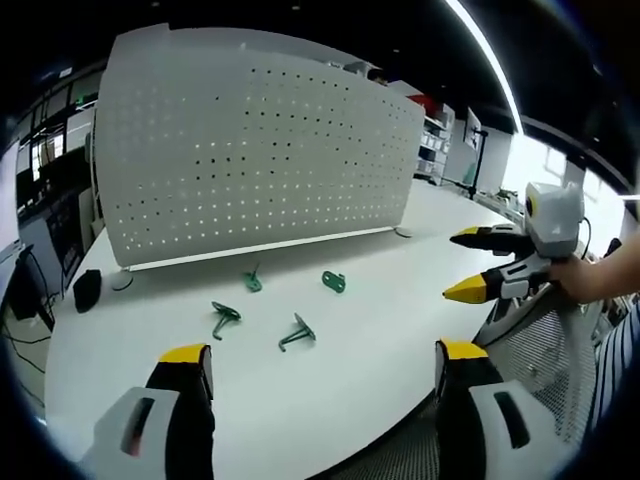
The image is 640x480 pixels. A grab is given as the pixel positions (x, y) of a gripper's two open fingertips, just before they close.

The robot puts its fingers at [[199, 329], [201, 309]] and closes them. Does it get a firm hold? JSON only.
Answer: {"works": false, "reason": "misses"}

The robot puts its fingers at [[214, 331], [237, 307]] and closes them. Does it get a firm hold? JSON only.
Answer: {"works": true}

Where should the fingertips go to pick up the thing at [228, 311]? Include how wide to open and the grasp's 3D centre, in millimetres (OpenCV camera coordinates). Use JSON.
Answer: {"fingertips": [[220, 333], [224, 303]], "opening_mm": 54, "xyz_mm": [-130, 93, 247]}

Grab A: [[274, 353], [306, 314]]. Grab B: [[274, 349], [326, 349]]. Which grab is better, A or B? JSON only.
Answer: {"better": "A", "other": "misses"}

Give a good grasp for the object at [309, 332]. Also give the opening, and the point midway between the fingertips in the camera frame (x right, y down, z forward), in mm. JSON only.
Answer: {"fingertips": [[273, 329], [327, 331]], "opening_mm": 70, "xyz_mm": [-27, 106, 251]}

